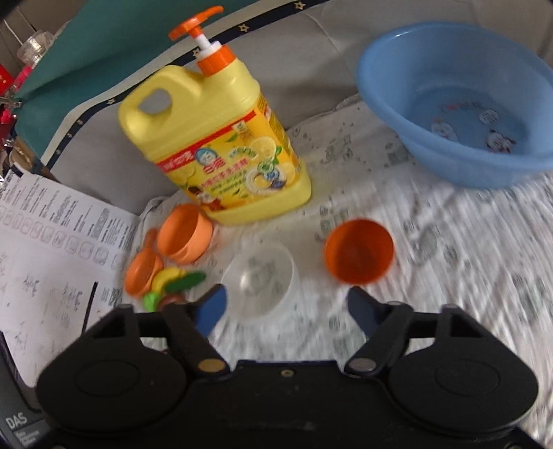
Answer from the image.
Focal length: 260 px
Q1. the spot at pixel (403,210) or the spot at pixel (406,134) nearer to camera
A1. the spot at pixel (406,134)

Q2. Find the distance between the spot at pixel (154,28) and the spot at pixel (271,100).
A2. roughly 0.228m

Q3. Say whether the spot at pixel (154,28) sits closer to the lens than the spot at pixel (114,171) does.
A3. yep

Q4. What's the depth to the spot at pixel (168,149)?
A4. roughly 0.239m

Q5. Find the depth of the spot at pixel (302,84).
A5. roughly 0.336m

Q6. Depth reading at the spot at pixel (271,100)?
A6. roughly 0.355m

